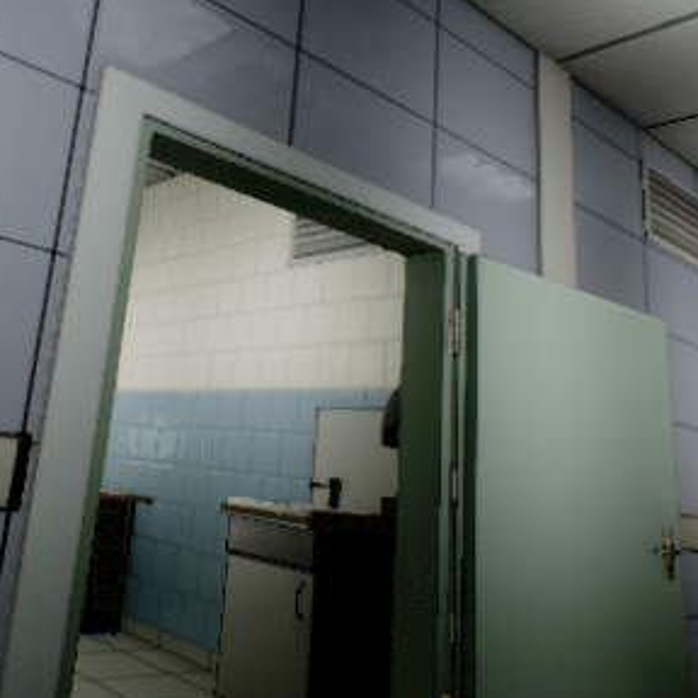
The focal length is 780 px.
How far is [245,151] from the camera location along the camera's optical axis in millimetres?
2443

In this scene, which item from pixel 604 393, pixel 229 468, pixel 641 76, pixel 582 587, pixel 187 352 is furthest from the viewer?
pixel 187 352

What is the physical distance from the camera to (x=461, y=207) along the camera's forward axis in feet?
11.1

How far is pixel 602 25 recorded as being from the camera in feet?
12.2

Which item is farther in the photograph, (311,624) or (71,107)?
(311,624)

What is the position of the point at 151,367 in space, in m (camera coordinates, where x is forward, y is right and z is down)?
(5.71, -1.49, 0.12)

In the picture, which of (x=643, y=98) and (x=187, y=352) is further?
(x=187, y=352)

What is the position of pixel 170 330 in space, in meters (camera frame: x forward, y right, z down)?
(5.62, -1.33, -0.15)

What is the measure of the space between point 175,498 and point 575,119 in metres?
3.38

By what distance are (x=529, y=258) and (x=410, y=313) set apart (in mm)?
774

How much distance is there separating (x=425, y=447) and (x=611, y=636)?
1162 mm

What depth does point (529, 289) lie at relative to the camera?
3481 millimetres

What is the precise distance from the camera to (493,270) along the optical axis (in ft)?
10.9

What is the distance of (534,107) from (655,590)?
88.9 inches

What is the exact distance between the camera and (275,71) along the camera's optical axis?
2602mm

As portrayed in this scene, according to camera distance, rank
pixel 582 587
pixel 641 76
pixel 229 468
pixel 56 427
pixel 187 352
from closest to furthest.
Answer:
pixel 56 427 < pixel 582 587 < pixel 641 76 < pixel 229 468 < pixel 187 352

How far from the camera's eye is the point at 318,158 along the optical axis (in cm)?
274

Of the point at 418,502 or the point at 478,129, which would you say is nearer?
the point at 418,502

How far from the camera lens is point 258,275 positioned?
5.07 m

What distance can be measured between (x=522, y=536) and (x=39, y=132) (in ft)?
7.76

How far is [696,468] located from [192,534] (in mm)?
2965

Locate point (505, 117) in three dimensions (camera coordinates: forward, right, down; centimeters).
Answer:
(373, 72, -112)

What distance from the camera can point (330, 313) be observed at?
4571 mm
